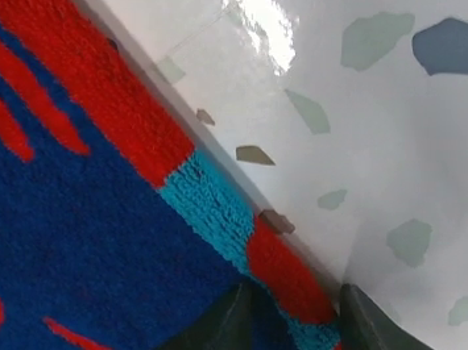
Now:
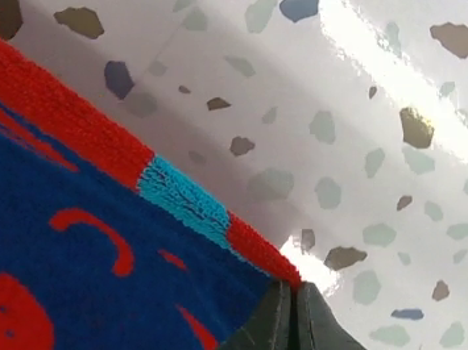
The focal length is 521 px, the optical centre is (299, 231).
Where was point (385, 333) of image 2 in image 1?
out of view
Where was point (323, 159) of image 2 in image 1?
[391, 281]
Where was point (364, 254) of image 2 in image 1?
out of view
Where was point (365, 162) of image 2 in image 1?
[453, 306]
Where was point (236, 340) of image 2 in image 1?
on the gripper
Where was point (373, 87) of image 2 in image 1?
out of view
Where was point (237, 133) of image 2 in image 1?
[272, 205]
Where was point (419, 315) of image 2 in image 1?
out of view
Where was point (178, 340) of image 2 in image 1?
out of view
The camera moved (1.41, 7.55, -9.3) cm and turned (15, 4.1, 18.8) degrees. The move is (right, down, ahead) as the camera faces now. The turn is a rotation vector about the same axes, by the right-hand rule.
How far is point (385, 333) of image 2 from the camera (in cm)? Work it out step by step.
Same point in image 1: out of view, so can't triangulate
Estimated depth ≈ 26.7 cm
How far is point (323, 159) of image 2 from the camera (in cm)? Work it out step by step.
Same point in image 1: (391, 281)
Lens distortion: small
Corrected for the turn = (391, 281) rotated by (-15, -4.1, -18.8) degrees = (392, 393)
Disparity in y = 393 − 159 = 234 px
Pixels from centre = 393 − 231 = 162 px
Depth = (focal length × move down − pixels from centre × move ahead) ÷ disparity = (521 × 7.55 − 162 × (-9.3)) ÷ 234 = (3933.55 − (-1506.6)) ÷ 234 = 5440.15 ÷ 234 = 23.2 cm
